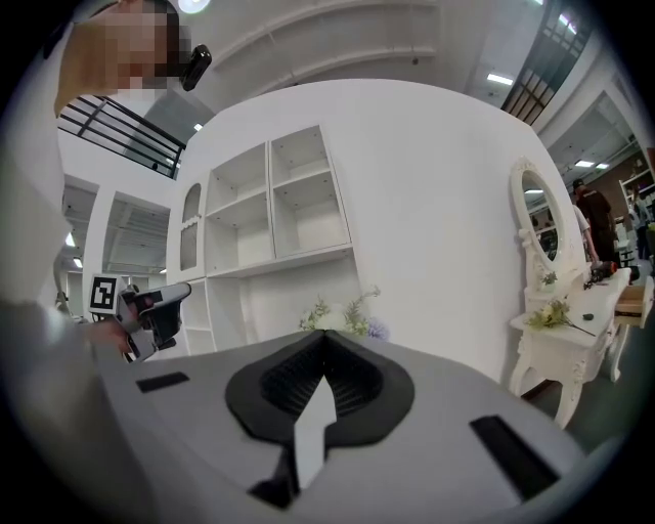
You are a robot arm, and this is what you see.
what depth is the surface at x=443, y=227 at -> About 63.1 centimetres from the camera.
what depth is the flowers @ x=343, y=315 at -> About 26.9 centimetres from the camera.
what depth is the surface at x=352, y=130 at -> About 75.7 centimetres from the camera.
